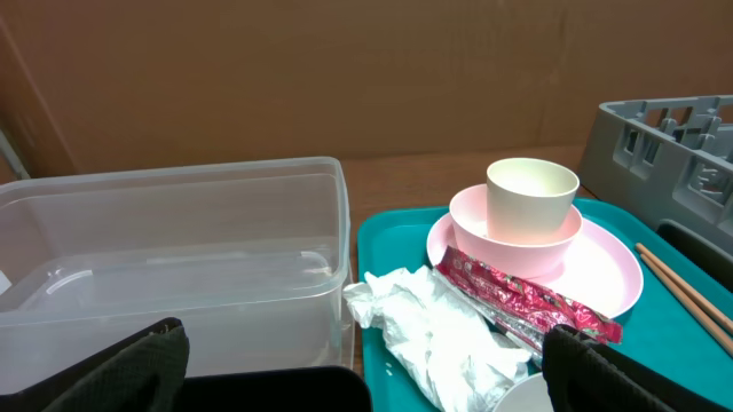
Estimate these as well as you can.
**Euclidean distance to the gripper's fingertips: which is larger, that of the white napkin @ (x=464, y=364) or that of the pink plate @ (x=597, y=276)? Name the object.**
The pink plate

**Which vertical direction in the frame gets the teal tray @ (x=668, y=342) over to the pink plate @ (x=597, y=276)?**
Up

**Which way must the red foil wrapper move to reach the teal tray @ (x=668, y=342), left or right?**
Right

